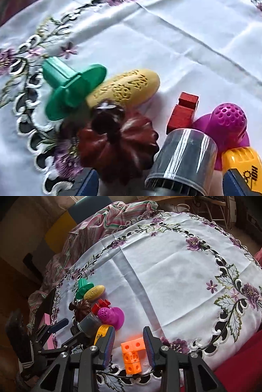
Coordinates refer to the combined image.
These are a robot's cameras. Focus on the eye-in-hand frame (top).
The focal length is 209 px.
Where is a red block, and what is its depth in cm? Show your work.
Pixel: (184, 108)
Endpoints: (172, 112), (193, 118)
Apparent size = √((193 − 172)² + (118 − 112)²) = 22 px
Actual size ≈ 1.7 cm
Distance from the camera = focal length × actual size / apparent size = 209 × 1.7 / 22 = 16.2 cm
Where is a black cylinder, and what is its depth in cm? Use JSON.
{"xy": [182, 175], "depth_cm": 11.9}
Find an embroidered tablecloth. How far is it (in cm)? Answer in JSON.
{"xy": [195, 41], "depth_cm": 26.1}
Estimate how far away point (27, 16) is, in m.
0.292
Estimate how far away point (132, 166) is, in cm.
14.0
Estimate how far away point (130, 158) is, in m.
0.142
